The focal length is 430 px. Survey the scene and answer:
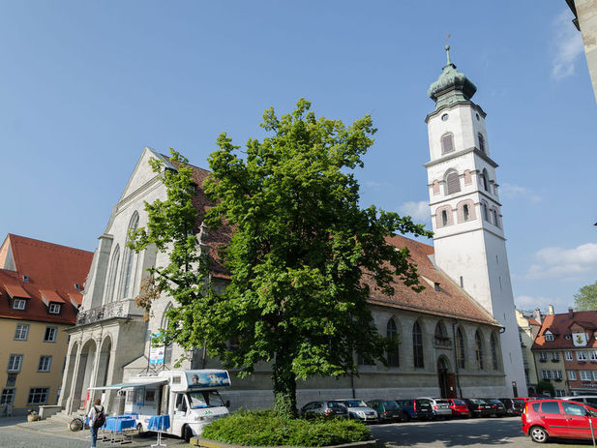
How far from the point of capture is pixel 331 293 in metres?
13.9

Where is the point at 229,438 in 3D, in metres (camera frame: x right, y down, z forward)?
(-2.13, 6.69, 13.34)

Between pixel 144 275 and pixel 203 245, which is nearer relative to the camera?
pixel 203 245

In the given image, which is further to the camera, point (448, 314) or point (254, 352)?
point (448, 314)

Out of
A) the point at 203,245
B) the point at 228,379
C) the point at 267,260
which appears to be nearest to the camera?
the point at 267,260

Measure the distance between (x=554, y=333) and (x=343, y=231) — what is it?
184 ft

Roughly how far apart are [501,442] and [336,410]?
760cm

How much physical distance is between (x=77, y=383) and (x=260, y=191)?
21.3m

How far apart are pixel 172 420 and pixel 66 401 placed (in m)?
15.6

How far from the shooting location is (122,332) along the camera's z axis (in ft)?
81.3

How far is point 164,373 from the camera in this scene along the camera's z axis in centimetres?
1897

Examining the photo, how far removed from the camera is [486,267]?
40.4 m

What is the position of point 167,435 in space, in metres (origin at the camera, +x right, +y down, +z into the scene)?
(-5.64, 9.17, 18.59)

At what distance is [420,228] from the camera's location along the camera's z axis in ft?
53.2

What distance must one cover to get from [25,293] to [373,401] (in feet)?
103

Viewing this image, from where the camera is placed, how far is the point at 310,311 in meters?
14.0

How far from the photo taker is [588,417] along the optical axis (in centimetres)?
1482

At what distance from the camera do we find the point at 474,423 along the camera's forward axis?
22.6m

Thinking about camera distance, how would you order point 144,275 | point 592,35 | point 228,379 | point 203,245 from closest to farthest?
1. point 592,35
2. point 228,379
3. point 203,245
4. point 144,275

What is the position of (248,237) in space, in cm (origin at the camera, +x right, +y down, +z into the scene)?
(-187, 50, 1597)

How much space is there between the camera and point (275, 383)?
52.0 ft

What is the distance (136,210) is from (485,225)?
105 feet

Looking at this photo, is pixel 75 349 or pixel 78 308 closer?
pixel 75 349
